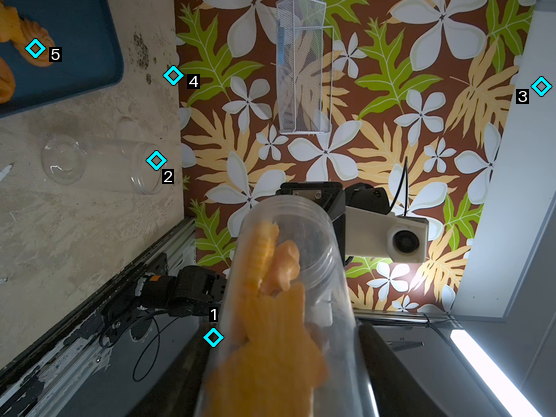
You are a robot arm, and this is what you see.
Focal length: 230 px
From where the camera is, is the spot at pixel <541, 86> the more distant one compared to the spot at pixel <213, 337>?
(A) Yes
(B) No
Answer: (A) Yes
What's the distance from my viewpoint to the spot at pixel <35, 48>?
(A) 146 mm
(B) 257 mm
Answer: (B) 257 mm
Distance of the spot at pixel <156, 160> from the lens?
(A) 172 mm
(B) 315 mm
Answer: (B) 315 mm
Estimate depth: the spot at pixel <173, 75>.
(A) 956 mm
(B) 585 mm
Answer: (B) 585 mm
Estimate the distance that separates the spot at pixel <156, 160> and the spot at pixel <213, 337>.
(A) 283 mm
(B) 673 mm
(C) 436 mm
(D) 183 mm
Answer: (A) 283 mm
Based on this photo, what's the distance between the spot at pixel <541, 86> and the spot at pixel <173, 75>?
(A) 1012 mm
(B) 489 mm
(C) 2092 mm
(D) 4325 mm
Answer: (A) 1012 mm
